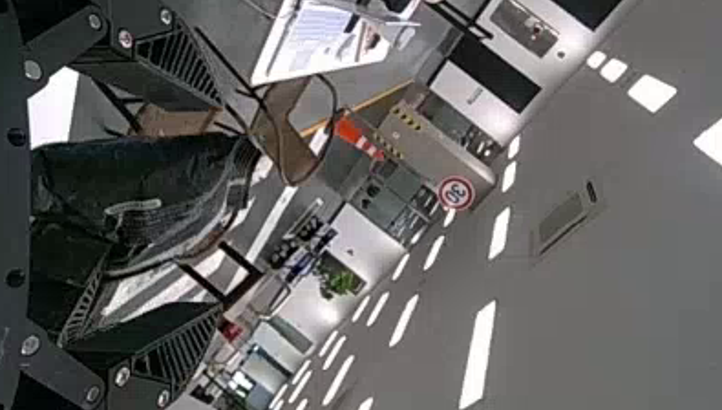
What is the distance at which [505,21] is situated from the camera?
329.70 inches

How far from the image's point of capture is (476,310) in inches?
172.13

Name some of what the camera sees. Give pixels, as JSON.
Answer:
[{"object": "package", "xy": [143, 196]}]

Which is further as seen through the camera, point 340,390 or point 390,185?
point 390,185

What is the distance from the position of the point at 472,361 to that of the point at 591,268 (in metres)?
1.344

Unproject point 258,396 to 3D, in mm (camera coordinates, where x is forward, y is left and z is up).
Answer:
(8554, 2226, -4167)

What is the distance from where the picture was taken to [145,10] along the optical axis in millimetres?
140

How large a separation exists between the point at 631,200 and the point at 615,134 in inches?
66.80

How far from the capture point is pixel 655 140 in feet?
11.773

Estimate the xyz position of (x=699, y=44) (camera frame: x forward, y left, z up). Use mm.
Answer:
(4273, -3690, 1749)

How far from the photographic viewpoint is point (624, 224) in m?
3.037

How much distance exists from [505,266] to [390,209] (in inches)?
193.83

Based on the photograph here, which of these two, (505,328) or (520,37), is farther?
(520,37)

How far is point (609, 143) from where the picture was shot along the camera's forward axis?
4454mm

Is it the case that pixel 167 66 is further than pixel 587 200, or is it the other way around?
pixel 587 200

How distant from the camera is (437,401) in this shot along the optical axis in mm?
3672

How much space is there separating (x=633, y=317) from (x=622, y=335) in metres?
0.128

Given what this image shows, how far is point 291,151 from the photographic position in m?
2.199
